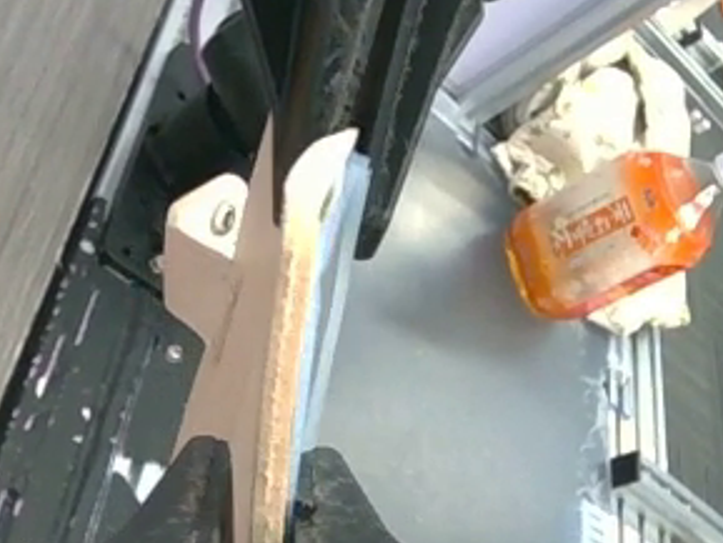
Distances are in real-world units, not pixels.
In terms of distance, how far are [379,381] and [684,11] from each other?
36.04 inches

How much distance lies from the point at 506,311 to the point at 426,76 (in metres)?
0.742

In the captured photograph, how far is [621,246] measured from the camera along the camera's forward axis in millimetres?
870

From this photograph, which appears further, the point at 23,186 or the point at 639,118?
the point at 639,118

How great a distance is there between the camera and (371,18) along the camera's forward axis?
17.5 cm

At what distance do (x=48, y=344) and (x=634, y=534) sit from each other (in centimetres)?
55.3

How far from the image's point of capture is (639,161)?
34.28 inches

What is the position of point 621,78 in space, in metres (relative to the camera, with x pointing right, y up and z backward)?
(0.236, 0.176, -1.026)

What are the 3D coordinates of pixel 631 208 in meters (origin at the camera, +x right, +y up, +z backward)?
(0.207, 0.047, -0.861)

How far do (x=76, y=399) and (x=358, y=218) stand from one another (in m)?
0.420

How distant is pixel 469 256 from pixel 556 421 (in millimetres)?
153

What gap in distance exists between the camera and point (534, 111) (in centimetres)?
100.0

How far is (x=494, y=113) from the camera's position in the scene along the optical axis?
3.267ft

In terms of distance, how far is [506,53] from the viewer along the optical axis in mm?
968

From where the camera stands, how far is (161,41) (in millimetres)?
736

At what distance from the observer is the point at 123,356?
0.593 metres

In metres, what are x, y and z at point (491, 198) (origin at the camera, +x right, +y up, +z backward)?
(0.112, 0.063, -0.969)

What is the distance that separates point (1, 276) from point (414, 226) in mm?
382

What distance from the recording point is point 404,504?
713 millimetres
